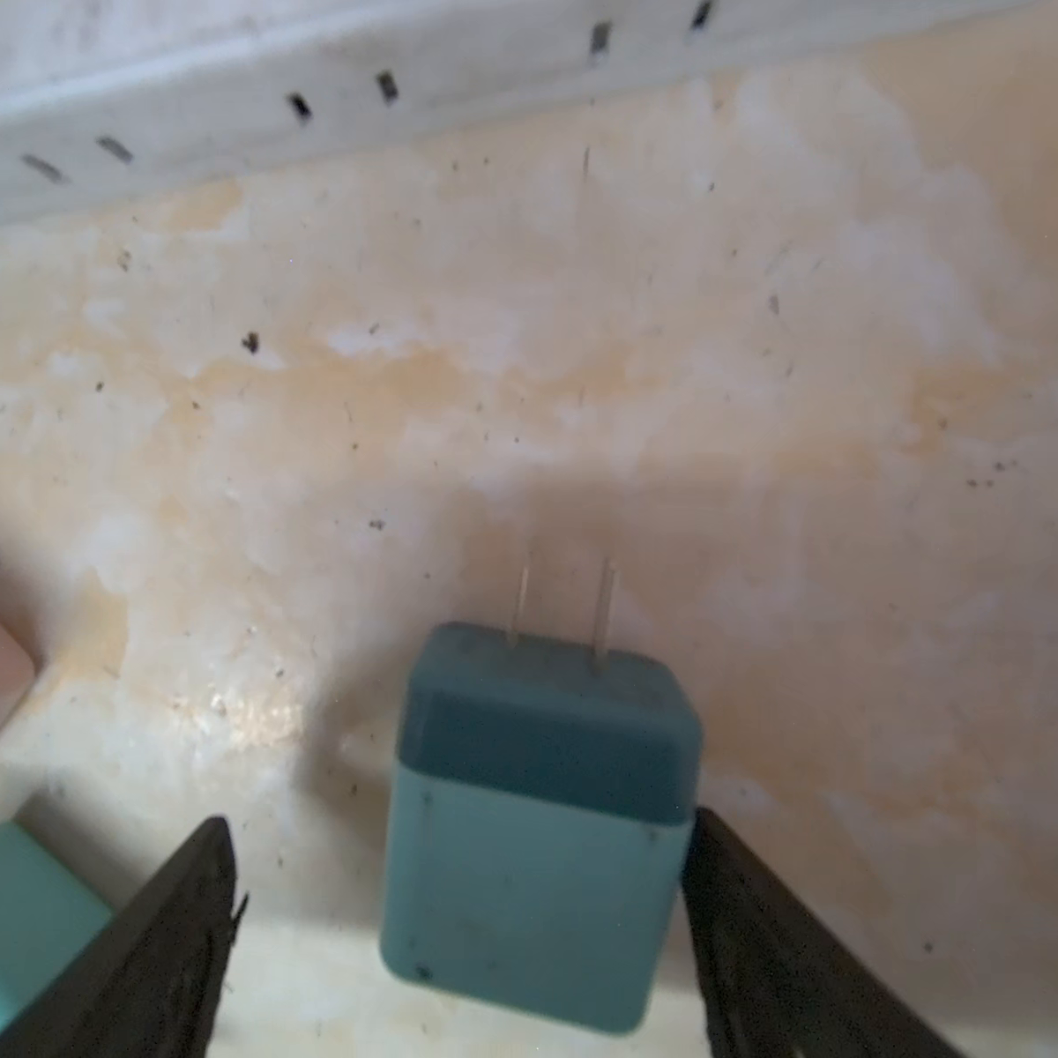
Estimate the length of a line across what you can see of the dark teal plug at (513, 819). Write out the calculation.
Real size: about 4.0 cm
Opposite edges: (391, 795), (686, 855)
Size in pixels = sqrt((686 - 391)^2 + (855 - 795)^2) = 301 px
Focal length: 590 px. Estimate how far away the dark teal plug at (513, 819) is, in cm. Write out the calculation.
Distance from the camera = focal length * real size / size in pixels = 590 * 4.0 / 301 = 7.8 cm
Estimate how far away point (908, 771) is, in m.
0.10
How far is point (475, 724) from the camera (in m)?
0.08
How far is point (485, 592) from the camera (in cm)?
10.6
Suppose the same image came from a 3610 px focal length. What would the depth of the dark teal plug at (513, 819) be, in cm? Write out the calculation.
Distance from the camera = focal length * real size / size in pixels = 3610 * 4.0 / 301 = 48.0 cm
